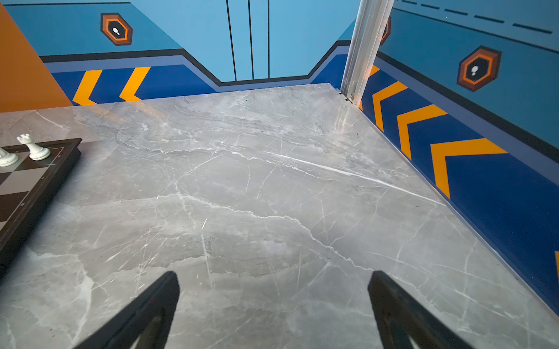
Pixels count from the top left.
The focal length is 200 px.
Point (352, 168) is how far from the camera? Answer: 26.9 centimetres
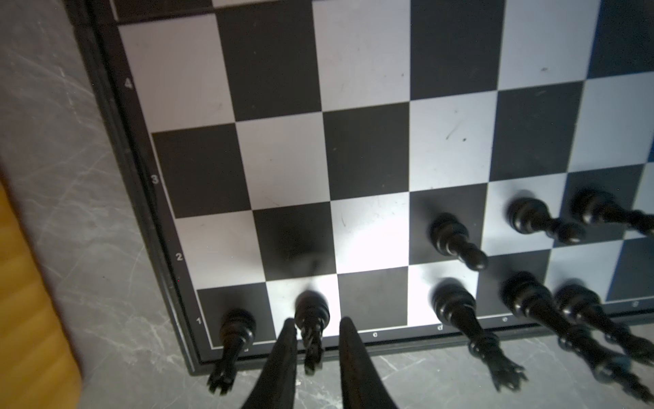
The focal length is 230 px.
Point (477, 78) is how far from the camera? Answer: 9.2 centimetres
